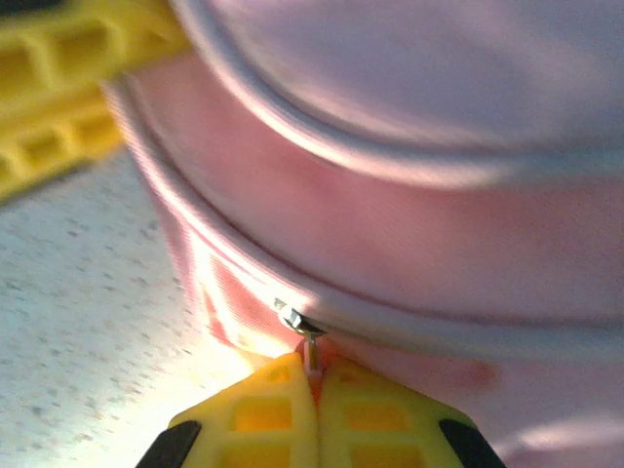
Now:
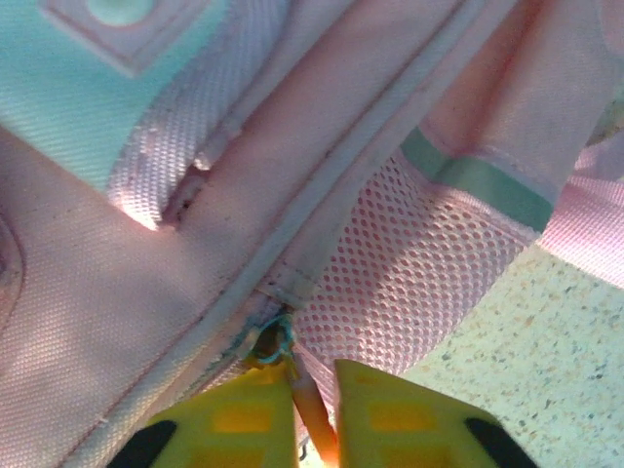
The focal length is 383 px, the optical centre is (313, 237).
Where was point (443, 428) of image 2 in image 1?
on the gripper
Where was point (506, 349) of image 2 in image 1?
out of view
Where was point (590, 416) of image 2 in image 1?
out of view
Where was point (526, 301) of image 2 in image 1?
out of view
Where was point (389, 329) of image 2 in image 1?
out of view
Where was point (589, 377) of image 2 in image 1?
out of view
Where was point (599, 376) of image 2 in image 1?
out of view
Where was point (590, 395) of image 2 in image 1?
out of view
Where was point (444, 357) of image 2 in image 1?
out of view
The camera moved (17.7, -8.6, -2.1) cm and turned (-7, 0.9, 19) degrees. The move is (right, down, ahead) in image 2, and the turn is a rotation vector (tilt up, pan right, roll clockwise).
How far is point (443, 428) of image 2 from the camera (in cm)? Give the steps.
In image 1: it moves with the camera, so can't triangulate
Depth by eye ~ 6.1 cm
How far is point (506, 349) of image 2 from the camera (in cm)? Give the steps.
In image 1: out of view, so can't triangulate
Depth by eye ~ 18.6 cm
